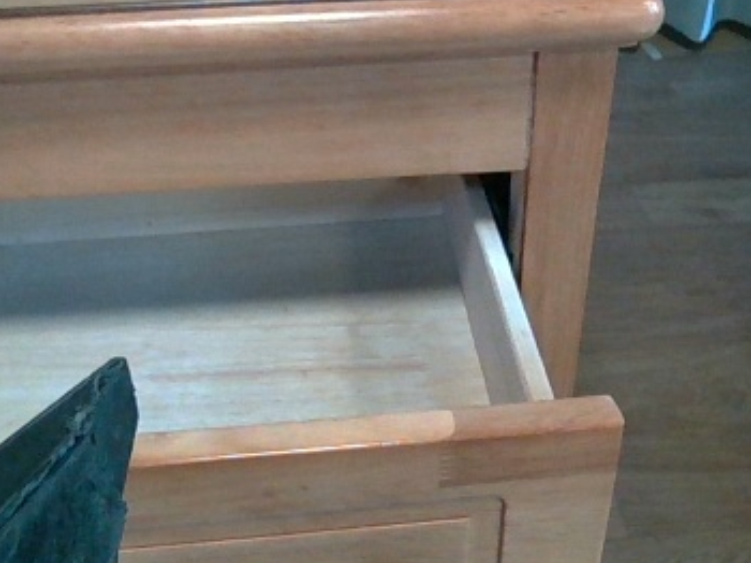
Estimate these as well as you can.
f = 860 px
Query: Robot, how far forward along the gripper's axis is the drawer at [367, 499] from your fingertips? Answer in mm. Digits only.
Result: 119
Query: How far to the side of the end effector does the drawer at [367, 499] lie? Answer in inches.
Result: left: 0.8
